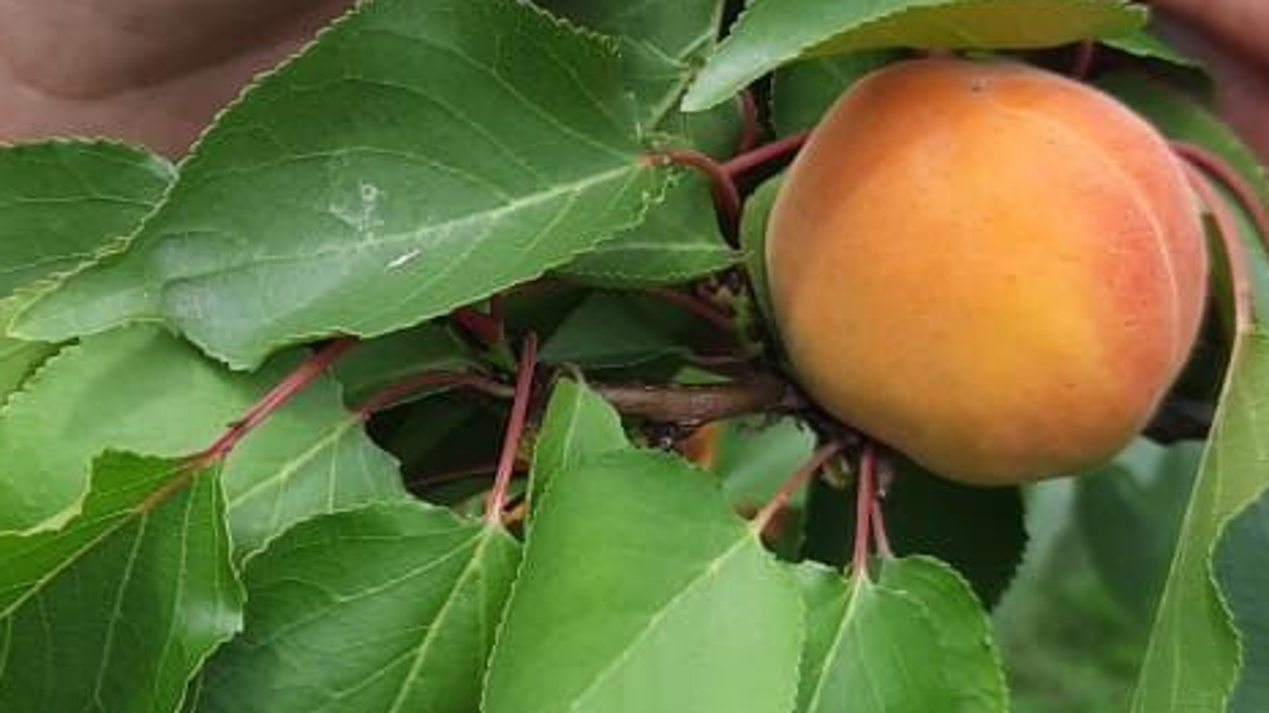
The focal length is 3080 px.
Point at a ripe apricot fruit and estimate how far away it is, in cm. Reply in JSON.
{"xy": [984, 270], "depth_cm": 27.9}
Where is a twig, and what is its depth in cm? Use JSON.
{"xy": [701, 401], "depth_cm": 30.1}
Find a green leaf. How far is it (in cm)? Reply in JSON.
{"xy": [1194, 619], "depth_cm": 26.7}
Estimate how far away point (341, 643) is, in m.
0.271
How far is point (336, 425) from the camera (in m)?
0.279
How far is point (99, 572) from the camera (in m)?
0.263
